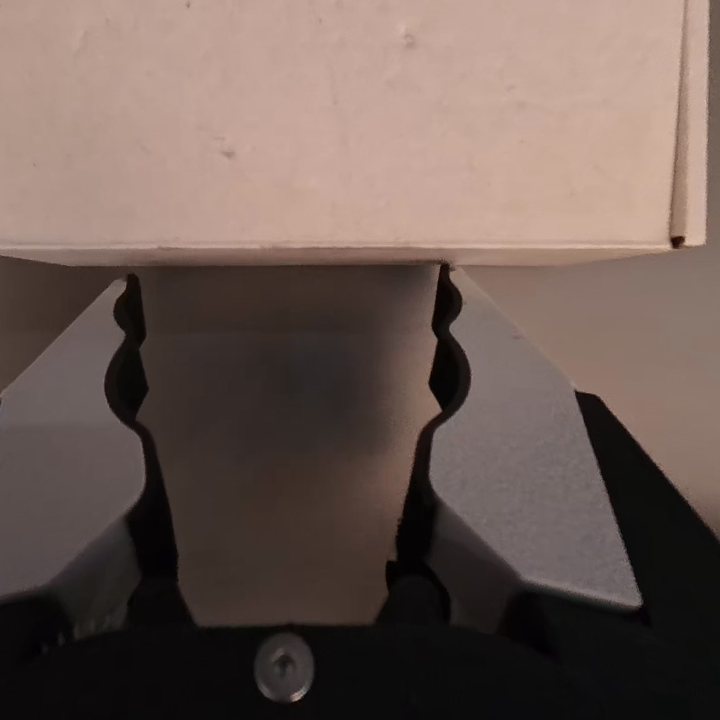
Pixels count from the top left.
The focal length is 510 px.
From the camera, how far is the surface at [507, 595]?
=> 6.8 cm
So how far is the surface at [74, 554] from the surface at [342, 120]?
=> 8.9 cm
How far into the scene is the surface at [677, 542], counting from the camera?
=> 7.4 cm
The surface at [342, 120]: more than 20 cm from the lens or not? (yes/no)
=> no
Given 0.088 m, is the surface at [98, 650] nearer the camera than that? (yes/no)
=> yes
